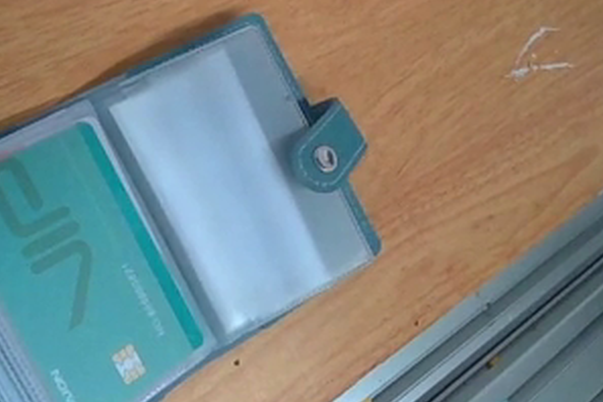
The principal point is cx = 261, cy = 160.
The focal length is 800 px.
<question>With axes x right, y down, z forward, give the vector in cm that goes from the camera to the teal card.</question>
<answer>(-6.6, 1.9, 24.8)</answer>
